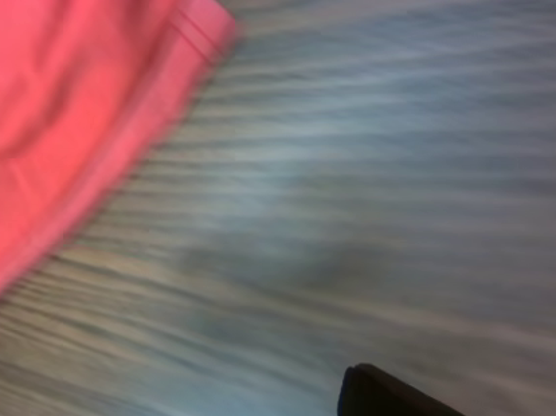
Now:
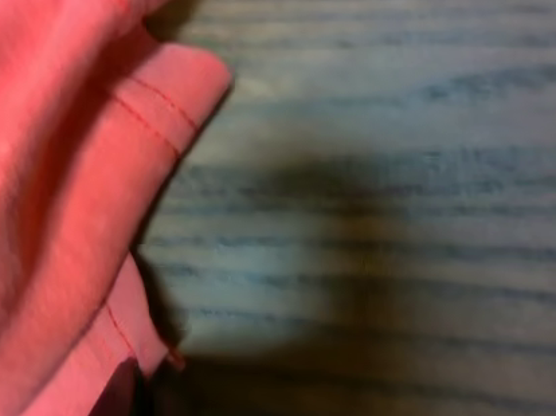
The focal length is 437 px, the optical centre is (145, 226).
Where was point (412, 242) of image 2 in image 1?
[287, 72]
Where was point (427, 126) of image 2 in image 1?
[293, 17]
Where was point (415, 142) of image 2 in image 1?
[288, 25]
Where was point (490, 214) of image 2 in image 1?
[319, 55]
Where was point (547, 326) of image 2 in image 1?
[341, 102]
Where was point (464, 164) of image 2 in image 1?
[308, 33]
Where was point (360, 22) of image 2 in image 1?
out of view
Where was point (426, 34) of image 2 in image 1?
out of view
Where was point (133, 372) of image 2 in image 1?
on the gripper
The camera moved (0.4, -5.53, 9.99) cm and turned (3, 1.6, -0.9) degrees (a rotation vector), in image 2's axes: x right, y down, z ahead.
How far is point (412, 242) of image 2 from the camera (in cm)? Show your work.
Match in image 1: (287, 72)
Lens distortion: small
With the camera's turn undone = (287, 72) rotated by (-3, -1.6, 0.9) degrees = (274, 101)
Parallax in y = 101 - 242 = -141 px
Pixels from centre = 101 - 226 = -125 px
Depth = (focal length * move down - pixels from centre * move ahead) / parallax = (437 * (-5.53) - (-125) * 9.99) / (-141) = (-2416.61 - (-1248.75)) / (-141) = -1167.86 / (-141) = 8.3 cm
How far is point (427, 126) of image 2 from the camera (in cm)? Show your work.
Match in image 1: (293, 17)
Lens distortion: small
With the camera's turn undone = (293, 17) rotated by (-3, -1.6, 0.9) degrees = (279, 48)
Parallax in x = 279 - 427 = -148 px
Pixels from centre = 279 - 145 = 134 px
Depth = (focal length * move right - pixels from centre * move ahead) / parallax = (437 * 0.4 - 134 * 9.99) / (-148) = (174.8 - 1338.66) / (-148) = -1163.86 / (-148) = 7.9 cm
